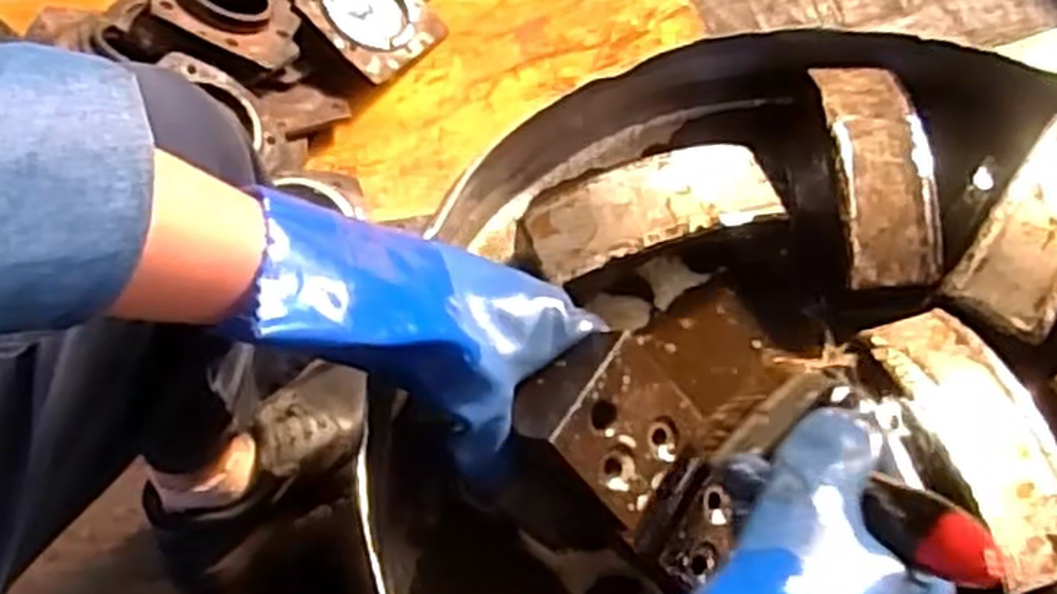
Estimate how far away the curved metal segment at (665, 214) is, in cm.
59.2
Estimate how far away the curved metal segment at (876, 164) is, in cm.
61.9
